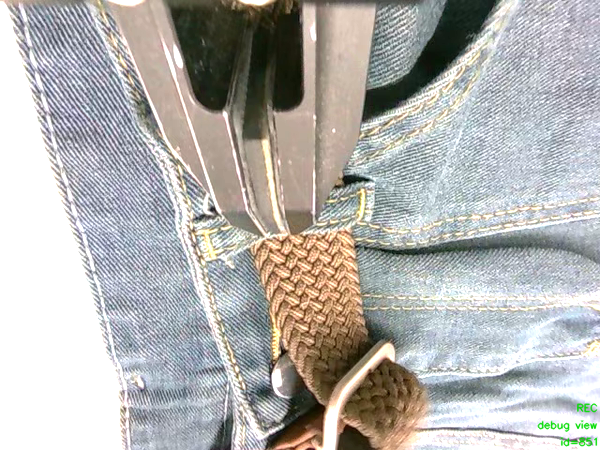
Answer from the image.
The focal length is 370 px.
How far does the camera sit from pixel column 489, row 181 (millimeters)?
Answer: 119 mm
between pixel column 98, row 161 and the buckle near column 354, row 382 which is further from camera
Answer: the buckle near column 354, row 382
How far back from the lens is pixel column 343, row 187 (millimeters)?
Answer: 98 mm
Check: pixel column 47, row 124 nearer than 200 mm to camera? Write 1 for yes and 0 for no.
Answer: 1
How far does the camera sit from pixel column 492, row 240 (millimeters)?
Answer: 132 mm
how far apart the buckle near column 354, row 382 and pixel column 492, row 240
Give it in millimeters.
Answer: 70 mm
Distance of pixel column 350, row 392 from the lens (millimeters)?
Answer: 115 mm
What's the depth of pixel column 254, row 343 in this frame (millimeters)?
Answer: 120 mm
